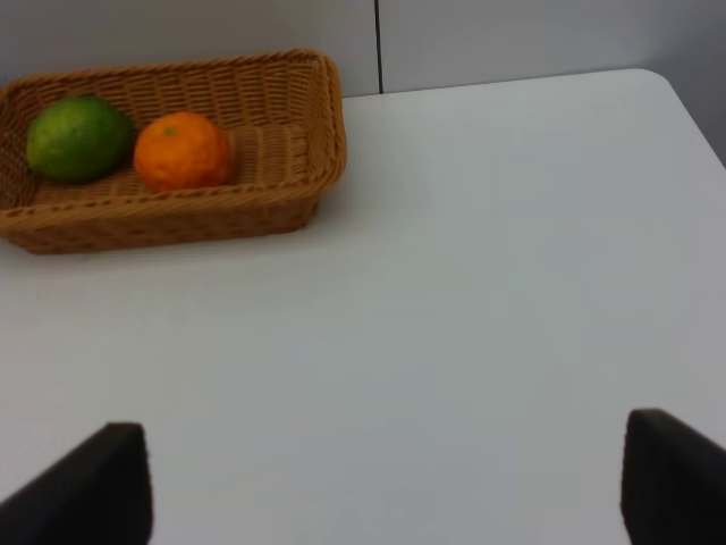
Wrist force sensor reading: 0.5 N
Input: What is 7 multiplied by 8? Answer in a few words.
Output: It is 56
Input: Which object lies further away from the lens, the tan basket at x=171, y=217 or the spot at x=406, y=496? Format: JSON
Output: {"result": "tan basket at x=171, y=217"}
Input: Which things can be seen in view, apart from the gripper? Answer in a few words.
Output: Basket, green item, orange item, white table
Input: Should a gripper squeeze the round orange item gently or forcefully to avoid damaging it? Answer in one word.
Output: Gently
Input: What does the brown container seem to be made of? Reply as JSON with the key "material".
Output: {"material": "woven wicker"}
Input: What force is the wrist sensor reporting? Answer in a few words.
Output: 0.5 N
